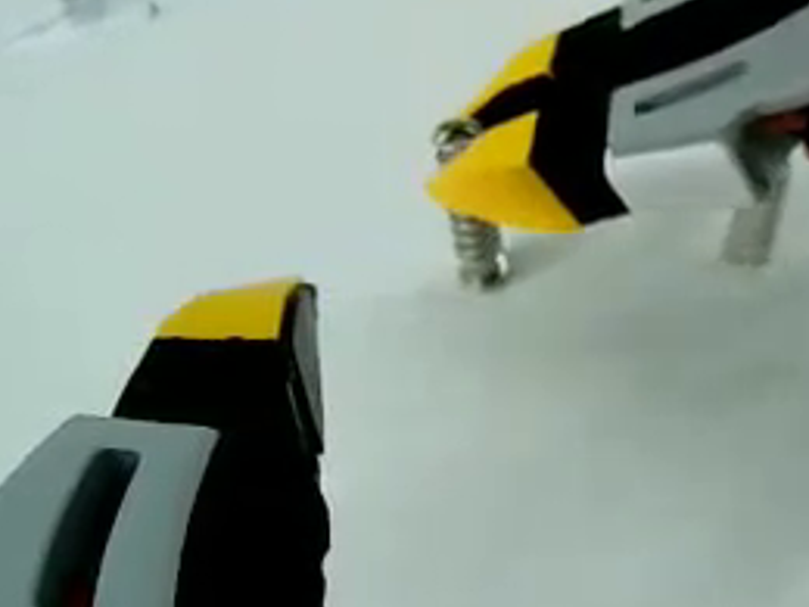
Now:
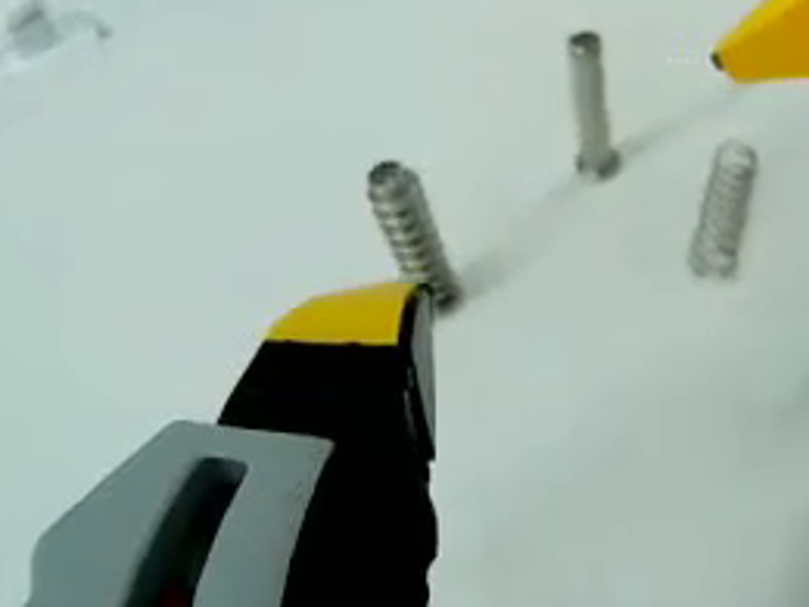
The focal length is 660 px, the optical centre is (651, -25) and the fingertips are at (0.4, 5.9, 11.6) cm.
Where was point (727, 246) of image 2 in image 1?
[758, 237]
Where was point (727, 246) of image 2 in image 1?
[758, 237]
